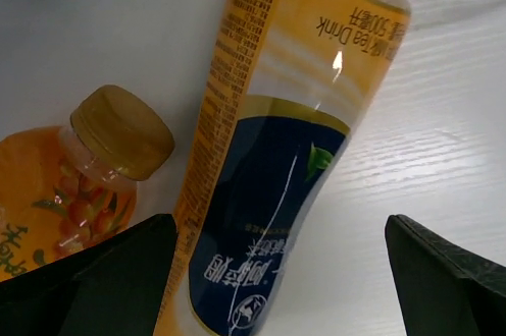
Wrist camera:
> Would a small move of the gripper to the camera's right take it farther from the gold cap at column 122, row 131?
Yes
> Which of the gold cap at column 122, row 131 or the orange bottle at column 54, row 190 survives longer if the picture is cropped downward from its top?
The orange bottle
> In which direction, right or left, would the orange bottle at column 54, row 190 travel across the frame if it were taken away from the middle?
Left
